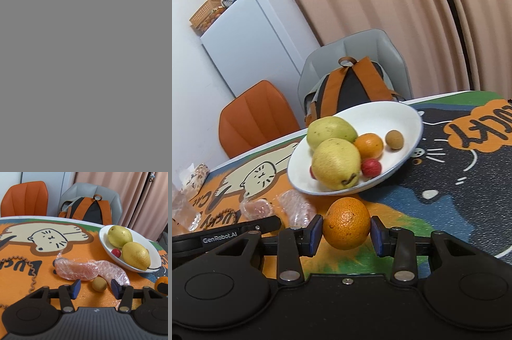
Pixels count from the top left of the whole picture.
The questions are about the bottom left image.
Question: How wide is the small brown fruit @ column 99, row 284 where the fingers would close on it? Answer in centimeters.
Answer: 2.9

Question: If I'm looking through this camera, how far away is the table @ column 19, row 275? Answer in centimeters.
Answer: 14.4

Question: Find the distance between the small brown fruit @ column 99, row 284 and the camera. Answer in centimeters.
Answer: 16.4

